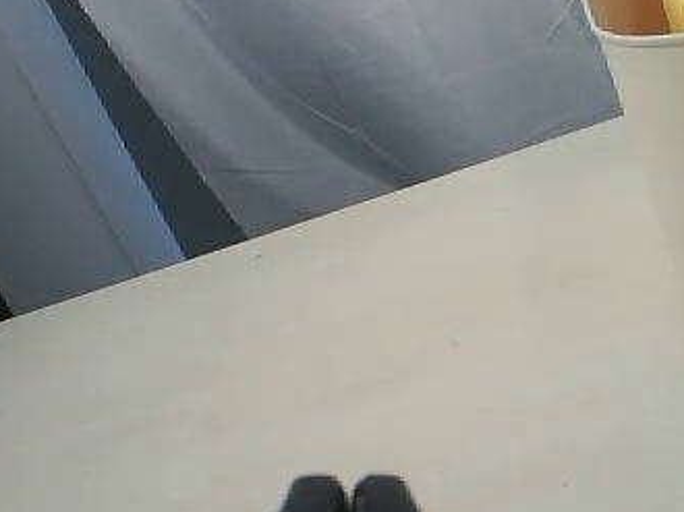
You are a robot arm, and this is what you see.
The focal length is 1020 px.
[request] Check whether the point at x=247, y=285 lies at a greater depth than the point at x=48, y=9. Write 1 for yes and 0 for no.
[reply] 0
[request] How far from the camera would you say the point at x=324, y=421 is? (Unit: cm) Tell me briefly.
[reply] The depth is 50.2 centimeters.
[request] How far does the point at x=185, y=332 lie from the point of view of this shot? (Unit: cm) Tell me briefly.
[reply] Roughly 64.4 centimeters from the viewpoint.
